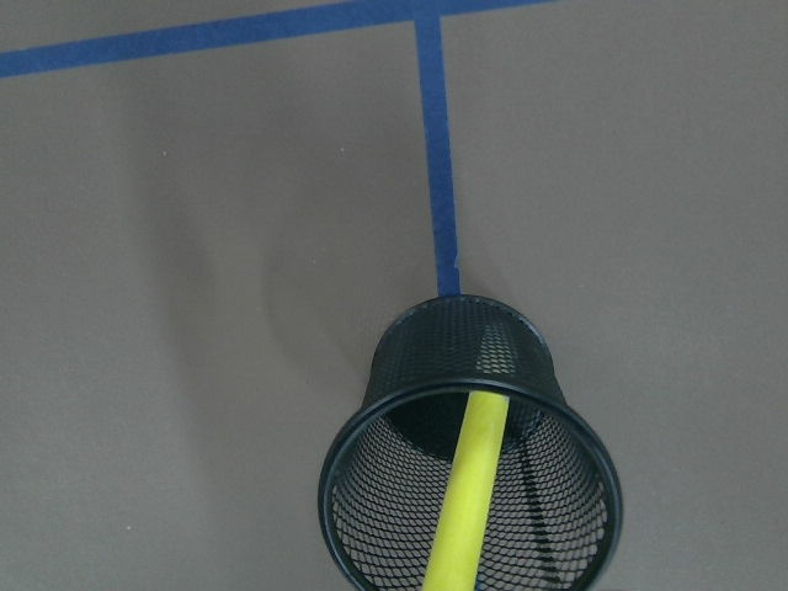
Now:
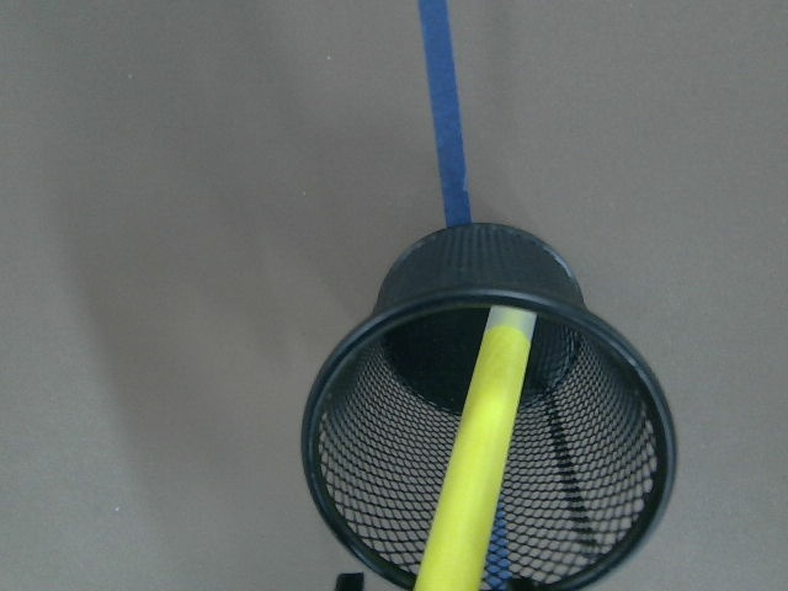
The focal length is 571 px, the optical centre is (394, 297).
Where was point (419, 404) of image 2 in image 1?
[408, 449]
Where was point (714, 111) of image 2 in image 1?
[670, 214]
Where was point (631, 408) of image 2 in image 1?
[588, 467]
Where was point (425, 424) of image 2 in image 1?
[413, 467]
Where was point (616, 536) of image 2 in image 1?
[575, 574]
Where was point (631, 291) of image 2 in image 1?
[595, 359]
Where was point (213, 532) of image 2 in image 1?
[217, 552]
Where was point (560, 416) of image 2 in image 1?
[532, 465]
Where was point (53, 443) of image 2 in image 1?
[75, 468]
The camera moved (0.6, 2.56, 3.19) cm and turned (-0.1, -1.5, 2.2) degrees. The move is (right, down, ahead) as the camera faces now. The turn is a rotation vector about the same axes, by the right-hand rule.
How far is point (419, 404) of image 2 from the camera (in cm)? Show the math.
Same point in image 1: (408, 449)
Lens distortion: small
With the camera's turn undone = (408, 449) rotated by (0.1, 1.5, -2.2) degrees = (429, 447)
Disparity in y = 447 − 404 = 43 px
Pixels from centre = 447 − 297 = 150 px
Depth = (focal length × move down − pixels from centre × move ahead) / disparity = (571 × 2.56 − 150 × 3.19) / 43 = (1461.76 − 478.5) / 43 = 983.26 / 43 = 22.9 cm
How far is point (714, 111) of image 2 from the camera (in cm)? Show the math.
Same point in image 1: (670, 214)
Lens distortion: small
With the camera's turn undone = (670, 214) rotated by (0.1, 1.5, -2.2) degrees = (685, 201)
Disparity in y = 201 − 111 = 90 px
Pixels from centre = 201 − 297 = -96 px
Depth = (focal length × move down − pixels from centre × move ahead) / disparity = (571 × 2.56 − (-96) × 3.19) / 90 = (1461.76 − (-306.24)) / 90 = 1768 / 90 = 19.6 cm
